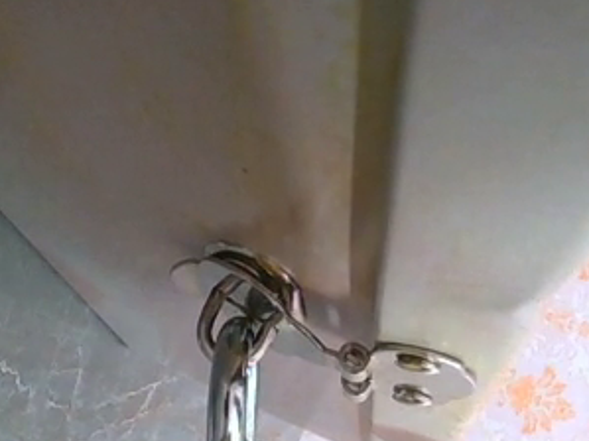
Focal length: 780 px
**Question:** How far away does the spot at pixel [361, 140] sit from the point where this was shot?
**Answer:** 6.6 cm

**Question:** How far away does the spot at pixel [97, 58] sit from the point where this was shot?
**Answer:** 7.6 cm

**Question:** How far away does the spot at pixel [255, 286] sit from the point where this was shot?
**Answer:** 9.8 cm

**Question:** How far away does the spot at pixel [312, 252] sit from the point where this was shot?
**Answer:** 8.7 cm

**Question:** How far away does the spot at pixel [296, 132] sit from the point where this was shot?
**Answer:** 7.1 cm

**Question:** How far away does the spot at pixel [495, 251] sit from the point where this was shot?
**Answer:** 7.0 cm

